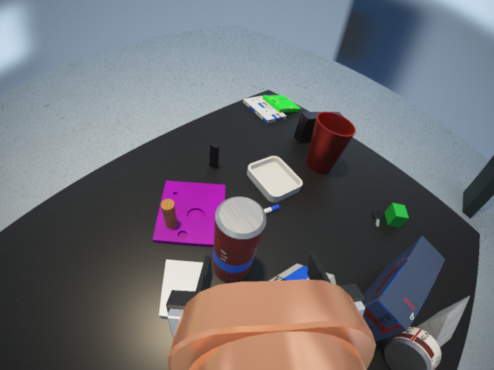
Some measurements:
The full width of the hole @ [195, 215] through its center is 2.9 cm.
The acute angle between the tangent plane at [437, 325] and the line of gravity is 0 degrees.
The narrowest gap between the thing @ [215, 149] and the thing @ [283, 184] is 5.8 cm.
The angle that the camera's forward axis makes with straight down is 43 degrees.
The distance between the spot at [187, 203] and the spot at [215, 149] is 11.0 cm.
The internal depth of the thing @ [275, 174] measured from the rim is 1.2 cm.
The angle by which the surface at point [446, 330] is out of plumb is 38 degrees.
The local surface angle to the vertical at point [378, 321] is 0 degrees.
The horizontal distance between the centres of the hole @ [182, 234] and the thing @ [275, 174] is 20.5 cm.
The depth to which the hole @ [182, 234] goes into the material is 0.6 cm.
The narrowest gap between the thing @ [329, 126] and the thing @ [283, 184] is 5.3 cm.
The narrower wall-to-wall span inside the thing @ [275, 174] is 6.8 cm.
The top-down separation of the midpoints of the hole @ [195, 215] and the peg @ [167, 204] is 4.2 cm.
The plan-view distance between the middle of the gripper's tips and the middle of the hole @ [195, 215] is 17.6 cm.
